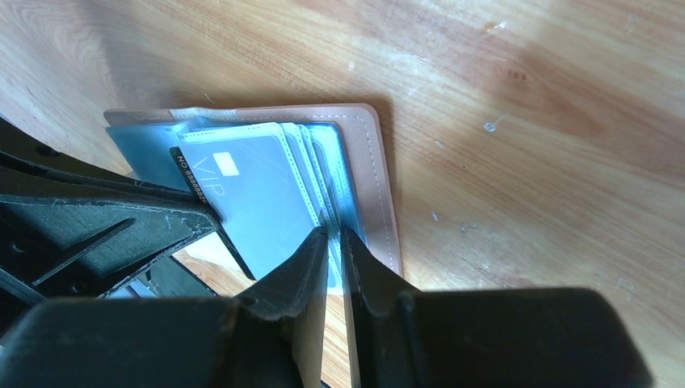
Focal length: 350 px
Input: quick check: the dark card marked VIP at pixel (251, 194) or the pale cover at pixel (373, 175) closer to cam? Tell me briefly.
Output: The pale cover, it seems.
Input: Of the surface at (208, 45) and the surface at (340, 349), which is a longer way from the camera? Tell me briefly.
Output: Looks like the surface at (340, 349).
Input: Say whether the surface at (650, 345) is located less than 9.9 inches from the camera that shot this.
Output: Yes.
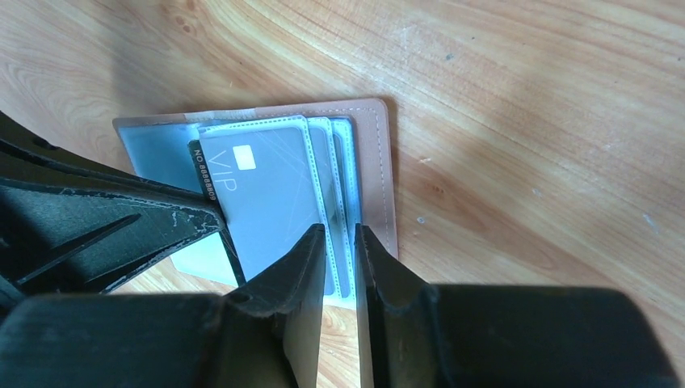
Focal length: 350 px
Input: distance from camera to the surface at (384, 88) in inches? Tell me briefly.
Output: It's roughly 5.3 inches from the lens.
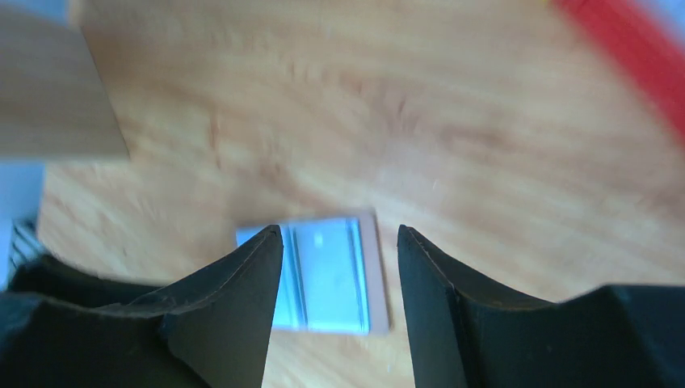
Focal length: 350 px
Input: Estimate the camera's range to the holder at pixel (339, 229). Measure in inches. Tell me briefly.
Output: 11.7 inches from the camera.
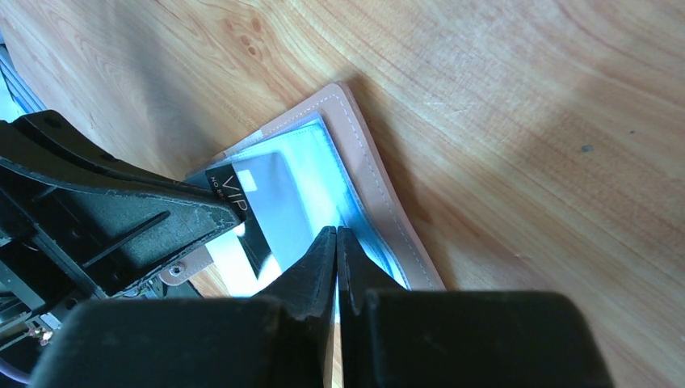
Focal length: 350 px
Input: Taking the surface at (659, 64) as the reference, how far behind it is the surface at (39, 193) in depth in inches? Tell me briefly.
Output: Approximately 3.7 inches.
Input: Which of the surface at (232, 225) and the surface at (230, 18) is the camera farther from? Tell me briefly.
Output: I think the surface at (232, 225).
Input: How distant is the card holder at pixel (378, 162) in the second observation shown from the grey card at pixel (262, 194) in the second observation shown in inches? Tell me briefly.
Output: About 2.2 inches apart.
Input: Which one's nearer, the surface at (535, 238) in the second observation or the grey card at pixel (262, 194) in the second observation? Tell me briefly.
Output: The surface at (535, 238) in the second observation is closer.
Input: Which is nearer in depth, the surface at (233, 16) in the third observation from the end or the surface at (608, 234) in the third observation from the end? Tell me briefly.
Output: The surface at (608, 234) in the third observation from the end is nearer.
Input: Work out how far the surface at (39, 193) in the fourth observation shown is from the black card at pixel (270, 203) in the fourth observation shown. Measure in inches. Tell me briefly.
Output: approx 4.4 inches
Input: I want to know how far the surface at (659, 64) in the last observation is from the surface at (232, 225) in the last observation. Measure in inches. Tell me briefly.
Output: ~6.7 inches
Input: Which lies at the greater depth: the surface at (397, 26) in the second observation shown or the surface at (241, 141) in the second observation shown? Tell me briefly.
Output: The surface at (241, 141) in the second observation shown is further away.
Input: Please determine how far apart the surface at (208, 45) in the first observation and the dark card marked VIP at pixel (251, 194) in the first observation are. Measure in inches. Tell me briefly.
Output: That's roughly 2.6 inches.
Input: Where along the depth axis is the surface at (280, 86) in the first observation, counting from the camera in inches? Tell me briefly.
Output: It's 5.3 inches away.
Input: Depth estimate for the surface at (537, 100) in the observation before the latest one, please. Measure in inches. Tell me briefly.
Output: About 9.1 inches.
